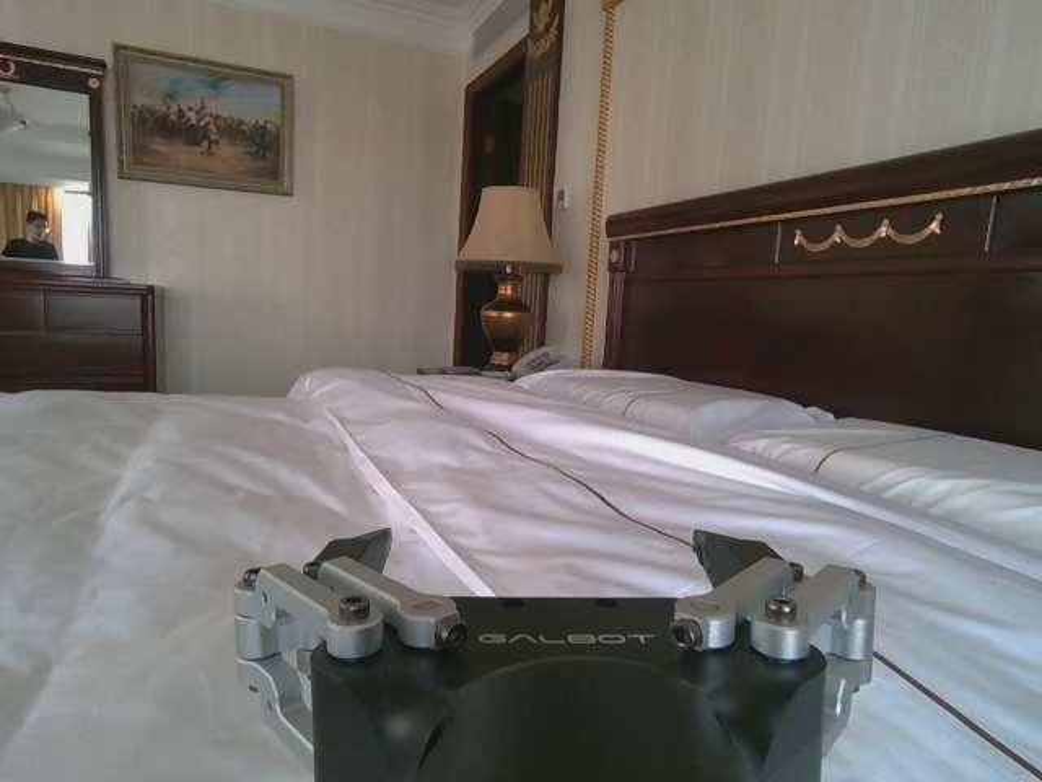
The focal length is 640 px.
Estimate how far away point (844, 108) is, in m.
1.406
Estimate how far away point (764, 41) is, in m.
1.619
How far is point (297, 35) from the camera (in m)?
3.245
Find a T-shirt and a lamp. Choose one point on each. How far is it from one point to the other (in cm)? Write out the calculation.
T-shirt: pixel (35, 248), depth ≈ 290.1 cm
Lamp: pixel (508, 240), depth ≈ 240.8 cm
Gap in the image plane ≈ 218.3 cm
Depth gap = 290.1 - 240.8 = 49.3 cm
Total distance = √(gap in the image plane² + depth gap²) = √(218.3² + 49.3²) = 223.8 cm
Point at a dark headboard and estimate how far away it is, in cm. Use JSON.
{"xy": [761, 289], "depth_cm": 158.3}
